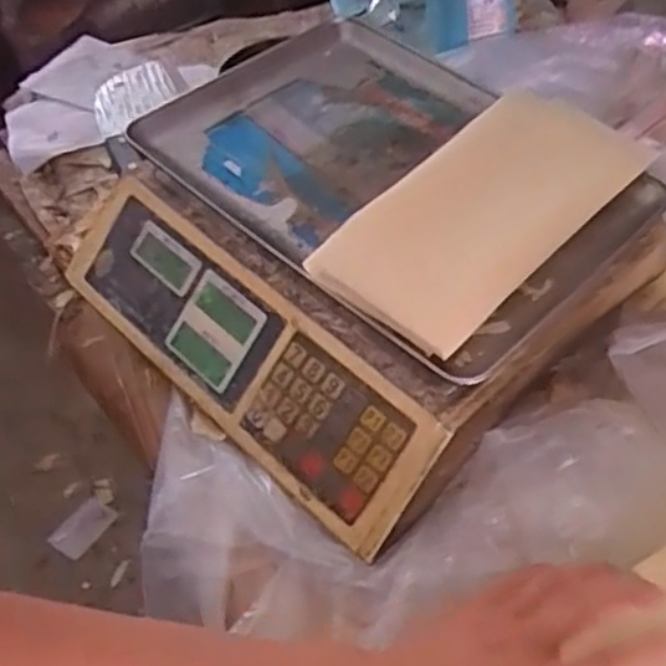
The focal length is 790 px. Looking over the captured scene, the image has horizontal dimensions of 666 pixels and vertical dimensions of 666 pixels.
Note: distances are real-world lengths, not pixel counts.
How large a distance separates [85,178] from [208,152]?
23.7 centimetres

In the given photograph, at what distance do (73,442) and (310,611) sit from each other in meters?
0.728

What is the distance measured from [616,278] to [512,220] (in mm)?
94

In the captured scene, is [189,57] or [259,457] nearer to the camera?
[259,457]

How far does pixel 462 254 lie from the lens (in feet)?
1.568

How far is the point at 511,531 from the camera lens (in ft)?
1.487

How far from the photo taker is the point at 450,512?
0.465m

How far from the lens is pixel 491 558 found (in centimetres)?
45.2

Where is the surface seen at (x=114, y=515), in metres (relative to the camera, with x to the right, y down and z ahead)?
(-0.277, 0.235, 1.044)

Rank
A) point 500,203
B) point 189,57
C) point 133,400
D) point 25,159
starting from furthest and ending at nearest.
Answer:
point 189,57 → point 25,159 → point 133,400 → point 500,203

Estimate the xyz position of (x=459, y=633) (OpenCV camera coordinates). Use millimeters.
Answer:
(59, 139, 358)

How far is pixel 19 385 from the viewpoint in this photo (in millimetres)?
1143

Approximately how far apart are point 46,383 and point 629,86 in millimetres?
840

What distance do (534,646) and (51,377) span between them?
916mm

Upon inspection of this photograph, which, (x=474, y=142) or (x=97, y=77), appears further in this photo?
(x=97, y=77)

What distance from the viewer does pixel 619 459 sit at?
459 millimetres

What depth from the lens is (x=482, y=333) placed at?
0.467 m

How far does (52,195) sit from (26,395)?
446 millimetres

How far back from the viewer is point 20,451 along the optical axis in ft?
3.683

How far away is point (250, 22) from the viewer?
91.8 cm

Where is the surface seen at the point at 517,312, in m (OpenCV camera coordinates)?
(0.114, -0.013, 0.476)

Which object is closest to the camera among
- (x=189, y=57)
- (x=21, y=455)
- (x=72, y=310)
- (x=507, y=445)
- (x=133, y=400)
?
(x=507, y=445)
